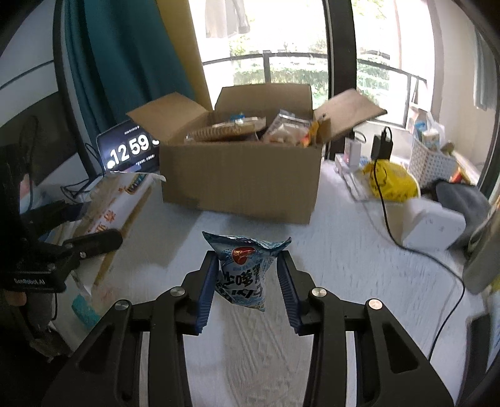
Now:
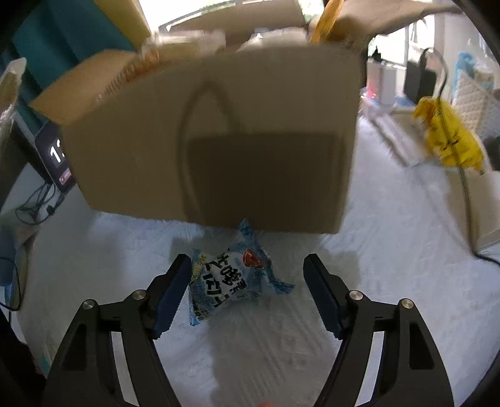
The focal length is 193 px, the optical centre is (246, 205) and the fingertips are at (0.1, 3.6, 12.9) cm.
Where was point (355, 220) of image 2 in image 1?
[319, 223]
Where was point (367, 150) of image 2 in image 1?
[334, 192]
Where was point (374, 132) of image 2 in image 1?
[342, 182]
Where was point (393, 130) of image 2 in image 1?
[353, 181]
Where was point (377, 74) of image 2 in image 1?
[348, 147]
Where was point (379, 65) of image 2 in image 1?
[351, 141]
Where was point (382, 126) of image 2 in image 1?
[347, 179]
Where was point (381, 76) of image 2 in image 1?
[350, 148]
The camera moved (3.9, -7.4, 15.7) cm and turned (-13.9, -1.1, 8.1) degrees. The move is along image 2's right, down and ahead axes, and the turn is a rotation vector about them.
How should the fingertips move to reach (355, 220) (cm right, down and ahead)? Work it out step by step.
Match in image 1: (319, 223)
Lens distortion: significant, but it mostly cancels in the depth
Corrected for the turn = (319, 223) rotated by (13.9, 1.1, -8.1) degrees = (323, 165)
Shift in y = 165 - 220 = -55 px
Pixels from centre = 165 - 205 = -40 px
Depth = (focal length * move down - pixels from centre * move ahead) / shift = (193 * (-7.4) - (-40) * 15.7) / (-55) = (-1428.2 - (-628)) / (-55) = -800.2 / (-55) = 14.5 cm
Right of the camera ≈ 9.2 cm
Down from the camera ≈ 1.3 cm
From the fingertips = (right, down, depth) - fingertips = (9.2, 1.3, 14.5) - (0.1, 3.6, 12.9) = (9.1, -2.3, 1.6) cm
Is that point where the fingertips would close? no
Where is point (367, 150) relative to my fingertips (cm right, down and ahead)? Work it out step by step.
Match in image 1: (334, 192)
Lens distortion: too large to triangulate
Estimated depth ≈ 17.6 cm
Right of the camera ≈ 13.3 cm
Down from the camera ≈ -6.0 cm
From the fingertips = (right, down, depth) - fingertips = (13.3, -6.0, 17.6) - (0.1, 3.6, 12.9) = (13.2, -9.6, 4.7) cm
Is that point where the fingertips would close? no
